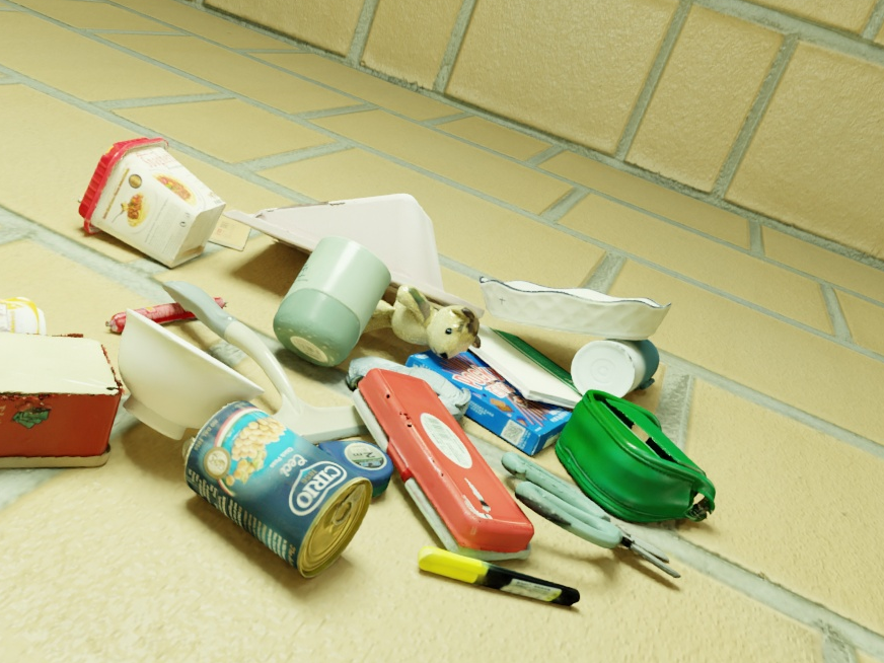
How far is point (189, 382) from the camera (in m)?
0.65
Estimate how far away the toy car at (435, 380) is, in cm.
89.2
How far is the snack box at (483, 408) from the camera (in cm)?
93.7
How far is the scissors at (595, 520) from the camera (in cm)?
74.6
